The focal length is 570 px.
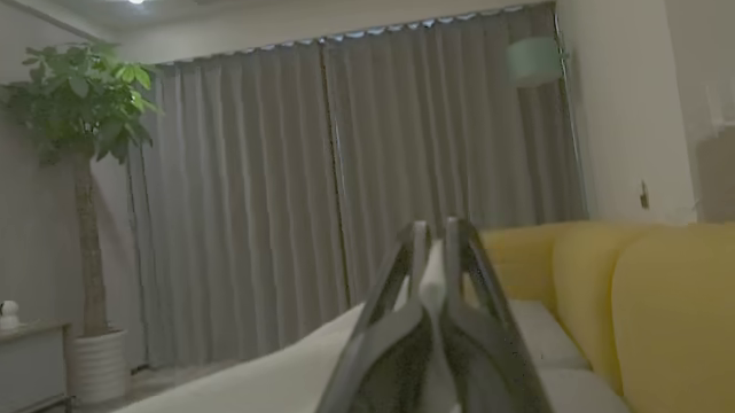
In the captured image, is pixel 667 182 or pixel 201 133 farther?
pixel 201 133

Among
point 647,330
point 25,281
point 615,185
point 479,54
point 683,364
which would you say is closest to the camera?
point 683,364

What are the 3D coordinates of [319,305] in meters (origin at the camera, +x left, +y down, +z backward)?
(0.305, 0.644, -3.752)

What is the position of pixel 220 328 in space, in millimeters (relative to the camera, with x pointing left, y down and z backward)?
(961, 808, -3897)

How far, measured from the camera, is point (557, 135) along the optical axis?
348.8 cm

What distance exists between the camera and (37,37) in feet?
11.119

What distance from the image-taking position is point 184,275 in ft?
13.031

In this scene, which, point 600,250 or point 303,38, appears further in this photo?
point 303,38

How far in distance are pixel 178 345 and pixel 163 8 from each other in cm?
224.7

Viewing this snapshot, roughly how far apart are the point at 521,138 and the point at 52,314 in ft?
9.416

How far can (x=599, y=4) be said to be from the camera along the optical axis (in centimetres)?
236.3

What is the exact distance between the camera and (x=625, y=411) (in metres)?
1.064

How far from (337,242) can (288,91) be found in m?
1.072

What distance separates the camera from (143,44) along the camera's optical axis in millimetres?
4060

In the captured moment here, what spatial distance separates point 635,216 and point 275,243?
93.07 inches

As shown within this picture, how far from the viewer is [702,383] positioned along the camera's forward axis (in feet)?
2.435

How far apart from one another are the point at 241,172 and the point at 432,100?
1372 mm

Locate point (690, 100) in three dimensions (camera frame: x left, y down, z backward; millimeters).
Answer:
(-924, -304, -1518)

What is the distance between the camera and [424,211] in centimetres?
355.6

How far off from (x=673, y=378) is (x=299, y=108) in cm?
325.4

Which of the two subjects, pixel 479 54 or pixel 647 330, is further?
pixel 479 54

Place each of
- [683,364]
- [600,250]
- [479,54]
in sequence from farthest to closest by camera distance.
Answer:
[479,54] → [600,250] → [683,364]

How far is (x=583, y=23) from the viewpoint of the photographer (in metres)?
2.776
